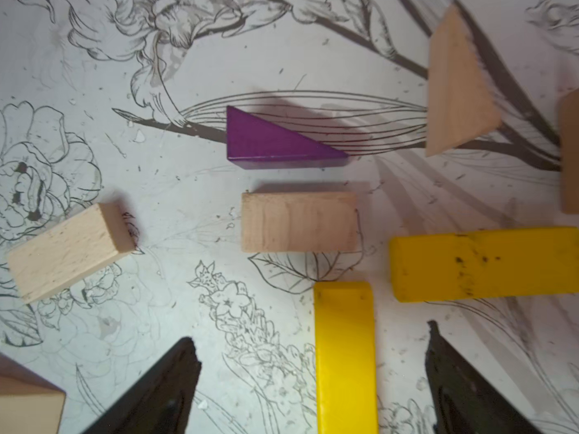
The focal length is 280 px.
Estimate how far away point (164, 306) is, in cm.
15.9
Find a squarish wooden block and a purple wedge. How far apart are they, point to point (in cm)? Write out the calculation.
Squarish wooden block: pixel (297, 220), depth ≈ 14.4 cm
Purple wedge: pixel (268, 142), depth ≈ 13.2 cm
Difference in the image plane ≈ 3.8 cm
Depth difference = 14.4 − 13.2 = 1.2 cm
Total distance = √(difference in the image plane² + depth difference²) = √(3.8² + 1.2²) = 4.0 cm
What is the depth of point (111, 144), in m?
0.167
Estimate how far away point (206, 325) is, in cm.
15.7
